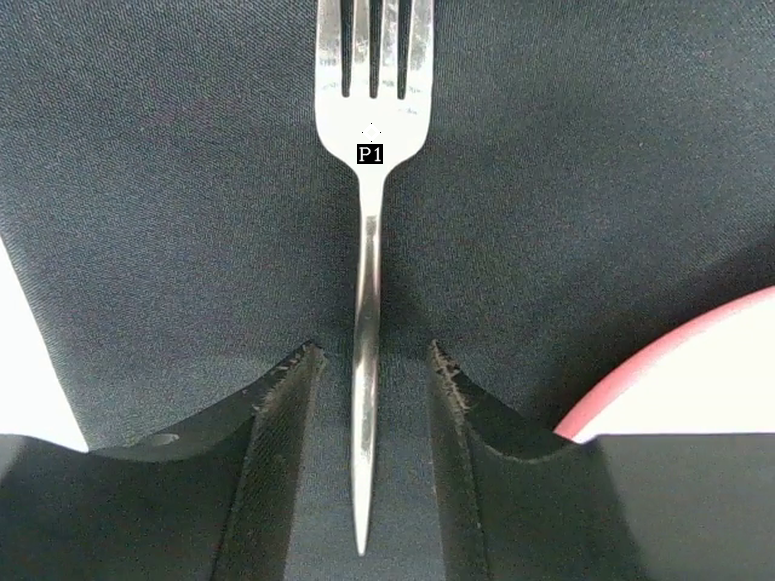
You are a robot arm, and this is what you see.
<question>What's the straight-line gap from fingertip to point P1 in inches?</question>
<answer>2.7 inches.</answer>
